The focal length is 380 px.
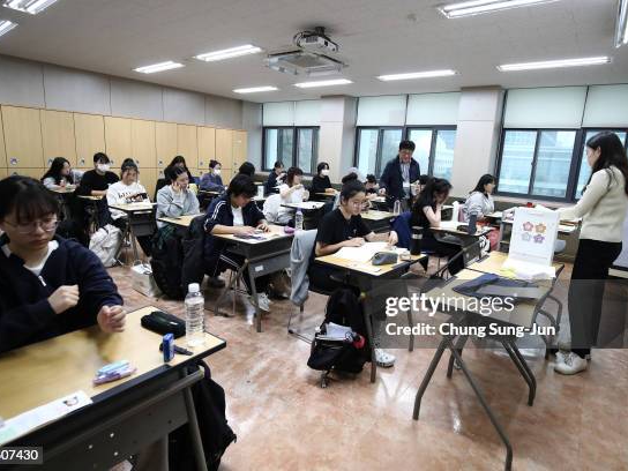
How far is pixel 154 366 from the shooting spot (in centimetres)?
124

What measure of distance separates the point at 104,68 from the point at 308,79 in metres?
3.81

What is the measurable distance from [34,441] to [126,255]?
4.66 meters

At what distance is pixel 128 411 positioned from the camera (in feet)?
3.86

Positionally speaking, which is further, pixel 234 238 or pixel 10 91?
pixel 10 91

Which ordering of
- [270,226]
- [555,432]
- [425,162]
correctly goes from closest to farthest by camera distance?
[555,432]
[270,226]
[425,162]

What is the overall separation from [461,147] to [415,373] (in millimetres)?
5632

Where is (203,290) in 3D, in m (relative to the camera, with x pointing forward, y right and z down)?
(4.16, -1.21, 0.60)

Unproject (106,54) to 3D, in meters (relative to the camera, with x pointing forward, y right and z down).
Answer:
(5.93, -3.26, -2.84)

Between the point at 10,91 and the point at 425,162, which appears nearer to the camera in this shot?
the point at 10,91

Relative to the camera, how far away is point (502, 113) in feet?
23.4

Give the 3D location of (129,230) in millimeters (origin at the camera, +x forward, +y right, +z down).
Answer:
(4633, -2263, -64)

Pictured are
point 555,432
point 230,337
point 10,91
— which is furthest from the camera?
point 10,91

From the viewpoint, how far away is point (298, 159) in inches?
409

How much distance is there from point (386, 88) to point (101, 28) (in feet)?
16.4

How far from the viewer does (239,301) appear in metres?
3.92

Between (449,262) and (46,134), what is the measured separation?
7.18m

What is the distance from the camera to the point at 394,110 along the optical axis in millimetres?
8372

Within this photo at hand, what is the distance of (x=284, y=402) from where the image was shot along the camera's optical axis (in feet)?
7.61

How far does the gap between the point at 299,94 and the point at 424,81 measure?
126 inches

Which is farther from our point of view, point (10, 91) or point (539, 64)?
point (10, 91)

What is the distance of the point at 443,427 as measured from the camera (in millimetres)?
2166

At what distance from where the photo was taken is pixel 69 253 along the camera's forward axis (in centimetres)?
148
